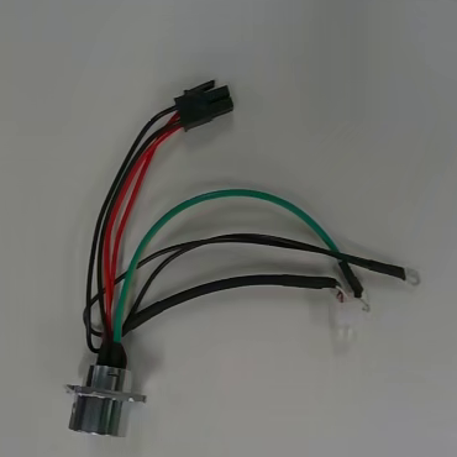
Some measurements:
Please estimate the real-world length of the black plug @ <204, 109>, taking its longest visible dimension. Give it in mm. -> ~25 millimeters
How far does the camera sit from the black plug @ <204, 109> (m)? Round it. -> ~0.21 meters
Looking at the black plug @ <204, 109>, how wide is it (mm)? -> ~17 millimeters
